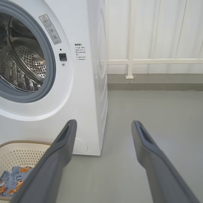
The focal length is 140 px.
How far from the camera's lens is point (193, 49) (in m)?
1.051

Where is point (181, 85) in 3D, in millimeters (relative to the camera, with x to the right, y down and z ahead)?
(606, -125, 1063)

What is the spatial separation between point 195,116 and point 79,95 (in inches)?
28.77

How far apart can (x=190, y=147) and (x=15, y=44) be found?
0.923 metres

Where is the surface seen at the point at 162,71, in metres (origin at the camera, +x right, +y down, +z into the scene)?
(0.529, -0.259, 1.212)

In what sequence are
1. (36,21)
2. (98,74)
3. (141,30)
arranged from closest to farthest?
1. (36,21)
2. (98,74)
3. (141,30)

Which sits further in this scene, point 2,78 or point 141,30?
point 141,30

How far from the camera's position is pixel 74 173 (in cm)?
56.0

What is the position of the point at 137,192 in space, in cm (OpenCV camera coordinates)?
(12.5, 31.8, 48.9)

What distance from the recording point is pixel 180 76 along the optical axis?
1160mm

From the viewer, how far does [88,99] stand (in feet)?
1.477

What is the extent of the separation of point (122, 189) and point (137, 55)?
3.168 feet

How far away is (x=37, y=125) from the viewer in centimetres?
55.2

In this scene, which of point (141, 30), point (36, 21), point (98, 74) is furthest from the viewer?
point (141, 30)

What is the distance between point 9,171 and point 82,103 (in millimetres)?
433

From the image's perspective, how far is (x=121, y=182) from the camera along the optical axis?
52.0 centimetres

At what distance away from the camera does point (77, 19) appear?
13.15 inches

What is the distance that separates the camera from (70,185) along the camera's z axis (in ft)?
1.707

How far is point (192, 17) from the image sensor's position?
0.942 m

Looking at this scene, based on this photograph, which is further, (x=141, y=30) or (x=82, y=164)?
(x=141, y=30)

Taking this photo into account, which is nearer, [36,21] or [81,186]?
[36,21]

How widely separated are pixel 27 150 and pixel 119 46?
0.935 meters

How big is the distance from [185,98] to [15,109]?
103.6 cm
